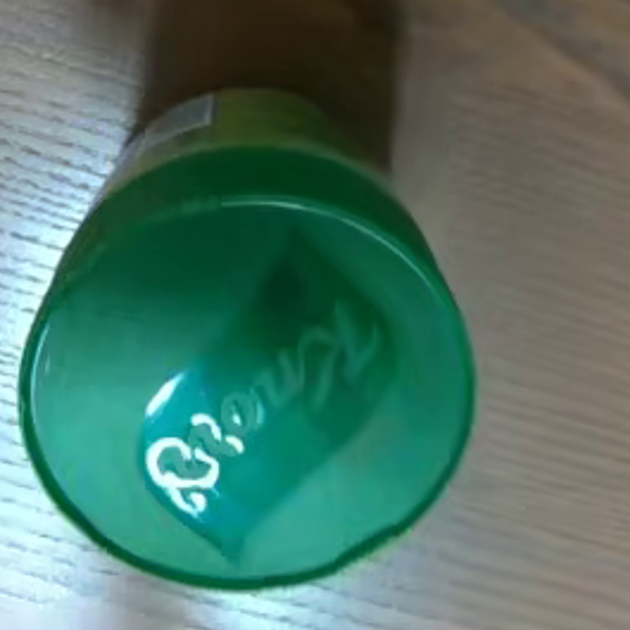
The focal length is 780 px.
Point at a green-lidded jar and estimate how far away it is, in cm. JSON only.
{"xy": [246, 393], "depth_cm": 11.0}
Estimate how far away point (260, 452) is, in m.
0.113
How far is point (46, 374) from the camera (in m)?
0.106
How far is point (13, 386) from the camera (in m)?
0.200
